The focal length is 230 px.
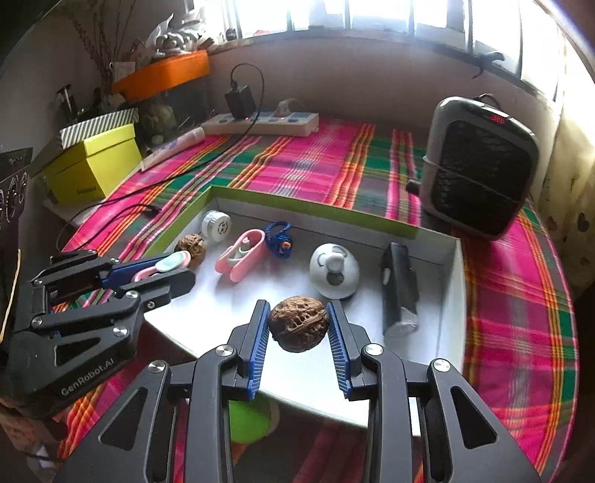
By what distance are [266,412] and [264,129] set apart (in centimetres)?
42.7

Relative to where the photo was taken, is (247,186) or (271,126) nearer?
(247,186)

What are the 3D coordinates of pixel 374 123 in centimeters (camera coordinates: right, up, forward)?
(16.9, 26.9, 41.7)

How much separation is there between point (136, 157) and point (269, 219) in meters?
0.413

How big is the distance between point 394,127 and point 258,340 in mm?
494

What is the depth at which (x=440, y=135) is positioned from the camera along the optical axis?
15.7cm

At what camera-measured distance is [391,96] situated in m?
0.383

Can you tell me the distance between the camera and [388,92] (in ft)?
1.241

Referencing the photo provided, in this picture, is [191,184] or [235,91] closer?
[191,184]

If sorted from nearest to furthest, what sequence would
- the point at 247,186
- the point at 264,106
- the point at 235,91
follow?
the point at 247,186, the point at 235,91, the point at 264,106

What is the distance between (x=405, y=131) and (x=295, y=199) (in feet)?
1.198

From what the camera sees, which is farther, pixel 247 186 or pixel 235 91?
pixel 235 91

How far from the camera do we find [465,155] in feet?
0.487

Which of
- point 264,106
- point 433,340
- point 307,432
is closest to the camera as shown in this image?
point 307,432

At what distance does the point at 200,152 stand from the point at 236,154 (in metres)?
0.089

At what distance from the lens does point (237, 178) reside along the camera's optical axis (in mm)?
292

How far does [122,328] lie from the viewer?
3.11 inches

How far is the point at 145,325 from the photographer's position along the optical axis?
161mm

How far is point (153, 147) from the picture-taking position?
1.470ft

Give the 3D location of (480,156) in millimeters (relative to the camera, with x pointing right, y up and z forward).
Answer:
(162, 82, 139)

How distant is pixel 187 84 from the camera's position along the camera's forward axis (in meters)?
0.425

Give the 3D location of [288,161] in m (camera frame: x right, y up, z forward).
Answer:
(-0.011, 0.124, 0.307)
